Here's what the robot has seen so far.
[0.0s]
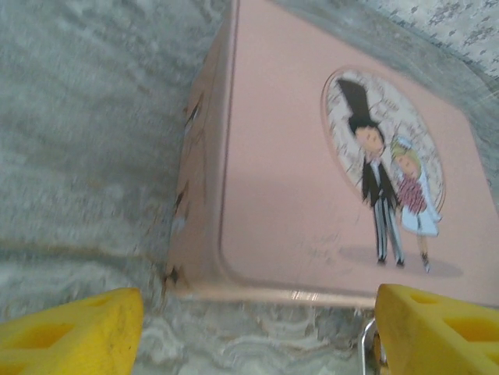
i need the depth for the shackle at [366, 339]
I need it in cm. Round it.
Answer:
Its depth is about 25 centimeters.
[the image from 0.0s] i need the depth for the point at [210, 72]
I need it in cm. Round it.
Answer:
Roughly 18 centimeters.
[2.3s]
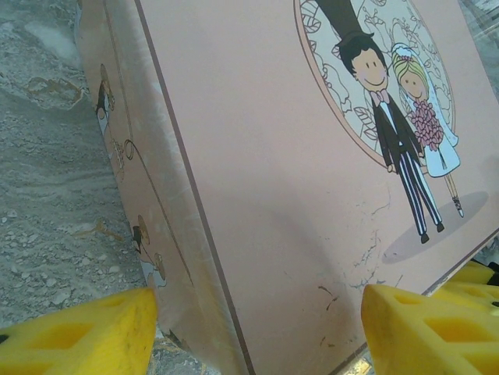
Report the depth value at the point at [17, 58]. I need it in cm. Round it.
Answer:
Approximately 14 centimeters.
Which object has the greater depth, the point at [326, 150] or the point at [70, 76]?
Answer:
The point at [70, 76], I'd say.
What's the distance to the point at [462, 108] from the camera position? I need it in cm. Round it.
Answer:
I'd estimate 17 centimeters.
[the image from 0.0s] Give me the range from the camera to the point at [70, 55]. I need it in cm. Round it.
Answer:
Roughly 20 centimeters from the viewpoint.
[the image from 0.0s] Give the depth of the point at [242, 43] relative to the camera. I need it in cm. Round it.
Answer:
Close to 16 centimeters.
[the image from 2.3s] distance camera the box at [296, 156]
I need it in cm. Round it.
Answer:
About 10 centimeters from the camera.
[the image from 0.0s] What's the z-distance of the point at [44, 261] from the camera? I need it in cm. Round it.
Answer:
It's about 16 centimeters away.
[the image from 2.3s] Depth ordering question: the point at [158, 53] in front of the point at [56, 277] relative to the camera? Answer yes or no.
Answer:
Yes.
